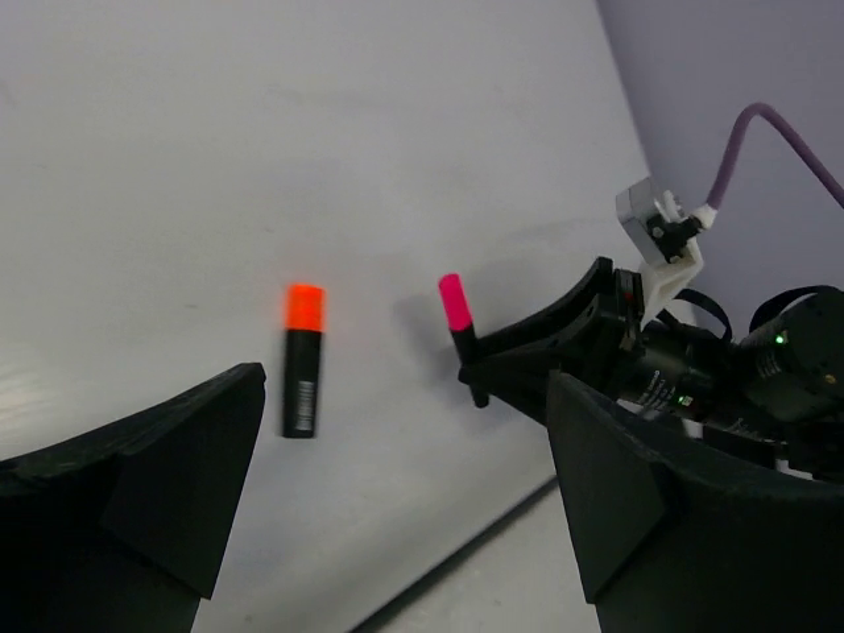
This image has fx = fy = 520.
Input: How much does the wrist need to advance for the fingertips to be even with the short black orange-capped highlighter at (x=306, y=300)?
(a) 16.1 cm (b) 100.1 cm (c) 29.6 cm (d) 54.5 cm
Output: (a)
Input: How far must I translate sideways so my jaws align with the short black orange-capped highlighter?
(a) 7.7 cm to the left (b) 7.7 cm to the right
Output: (a)
